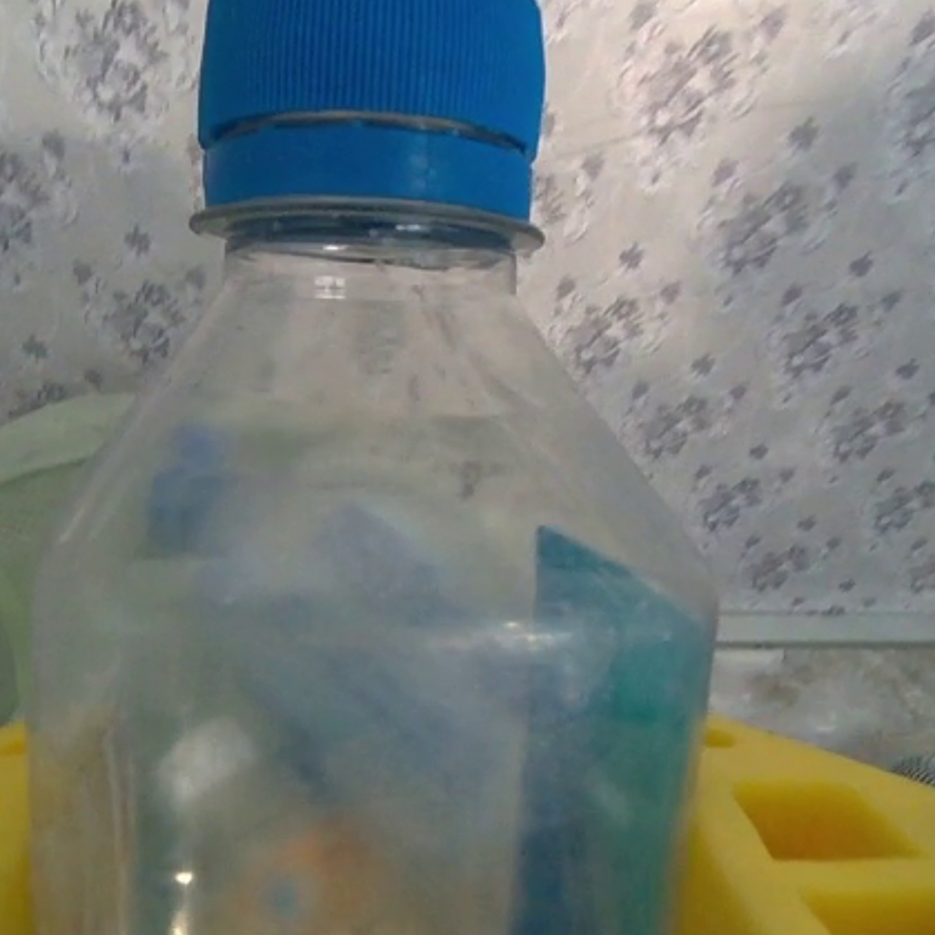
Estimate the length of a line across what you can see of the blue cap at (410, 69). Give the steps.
True span ≈ 2.9 cm
Edge pixels: (203, 60), (543, 75)
Apparent span = √((543 - 203)² + (75 - 60)²) = 340 px
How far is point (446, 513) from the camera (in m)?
0.06
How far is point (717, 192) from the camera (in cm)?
39.2
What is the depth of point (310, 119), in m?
0.07
